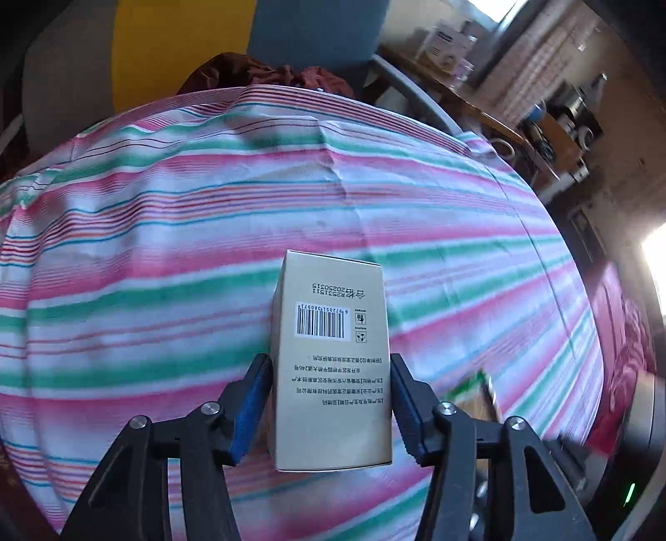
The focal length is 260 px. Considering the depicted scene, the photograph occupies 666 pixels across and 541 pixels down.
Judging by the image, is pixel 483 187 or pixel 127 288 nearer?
pixel 127 288

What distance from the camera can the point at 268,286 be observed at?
0.522 feet

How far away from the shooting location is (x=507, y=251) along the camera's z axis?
0.27m

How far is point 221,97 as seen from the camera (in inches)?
8.40

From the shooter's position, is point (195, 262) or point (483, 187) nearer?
point (195, 262)

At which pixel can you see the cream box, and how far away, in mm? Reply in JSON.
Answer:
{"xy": [331, 354], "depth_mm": 102}

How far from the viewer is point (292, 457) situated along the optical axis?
0.270 feet

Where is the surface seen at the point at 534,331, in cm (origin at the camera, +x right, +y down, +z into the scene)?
(25.2, 5.0, 23.3)

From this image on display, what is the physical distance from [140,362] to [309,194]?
17.4 cm

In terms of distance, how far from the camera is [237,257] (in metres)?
0.16

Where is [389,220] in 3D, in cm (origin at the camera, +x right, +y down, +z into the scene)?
(5.5, -6.2, 21.6)

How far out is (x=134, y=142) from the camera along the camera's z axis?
0.16m

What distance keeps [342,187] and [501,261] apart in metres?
0.21

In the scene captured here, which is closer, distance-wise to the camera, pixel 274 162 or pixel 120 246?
pixel 120 246

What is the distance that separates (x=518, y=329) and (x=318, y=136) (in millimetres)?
295

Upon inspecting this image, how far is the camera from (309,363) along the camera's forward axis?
0.10 meters

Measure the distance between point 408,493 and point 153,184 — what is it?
29.2cm

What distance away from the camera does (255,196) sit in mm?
182
